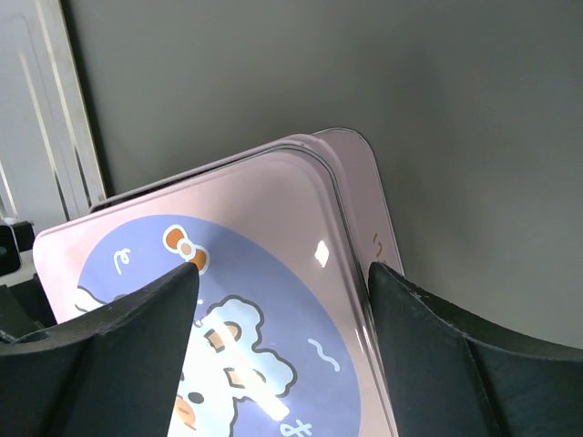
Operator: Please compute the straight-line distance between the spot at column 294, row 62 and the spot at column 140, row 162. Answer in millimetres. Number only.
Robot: 150
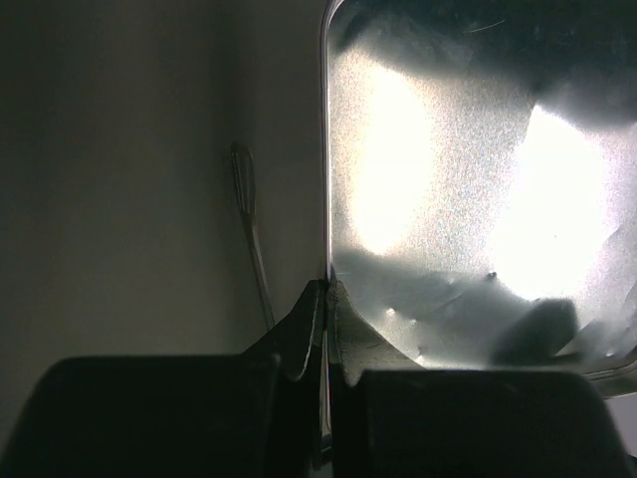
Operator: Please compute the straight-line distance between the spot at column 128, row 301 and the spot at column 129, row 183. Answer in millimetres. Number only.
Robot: 89
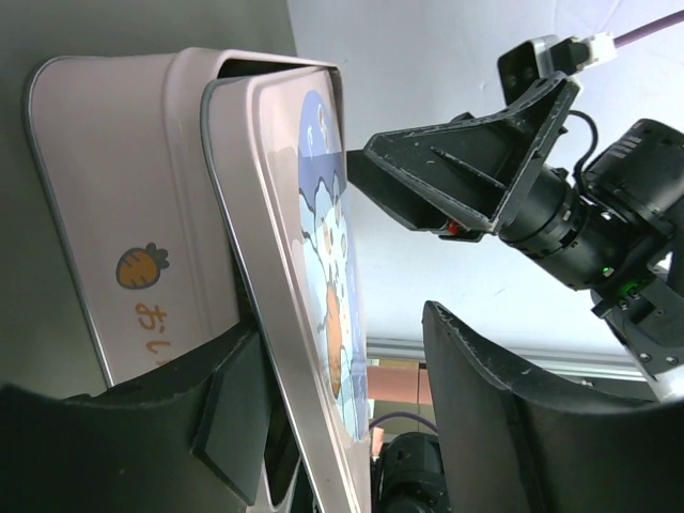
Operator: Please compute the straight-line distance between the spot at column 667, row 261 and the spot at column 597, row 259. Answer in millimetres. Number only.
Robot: 49
